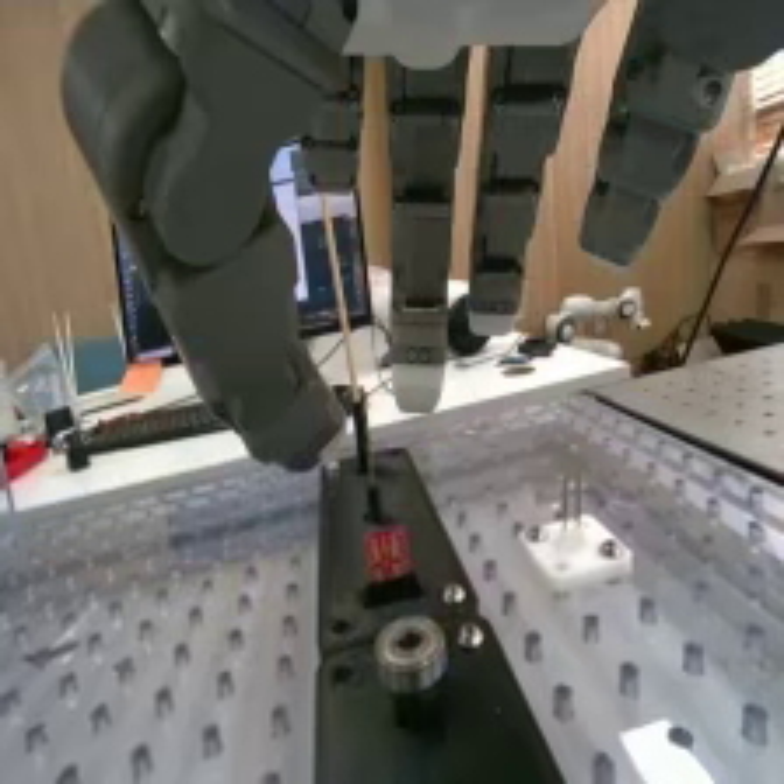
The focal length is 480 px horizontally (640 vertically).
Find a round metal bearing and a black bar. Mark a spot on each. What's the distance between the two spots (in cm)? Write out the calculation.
Round metal bearing: pixel (411, 652), depth ≈ 15.4 cm
Black bar: pixel (481, 726), depth ≈ 14.8 cm
Difference across the image ≈ 2.6 cm
Depth difference = 15.4 - 14.8 = 0.6 cm
Distance = √(difference across the image² + depth difference²) = √(2.6² + 0.6²) = 2.7 cm
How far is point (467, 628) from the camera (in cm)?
18.4
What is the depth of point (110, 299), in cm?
246.4
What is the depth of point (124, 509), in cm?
38.4
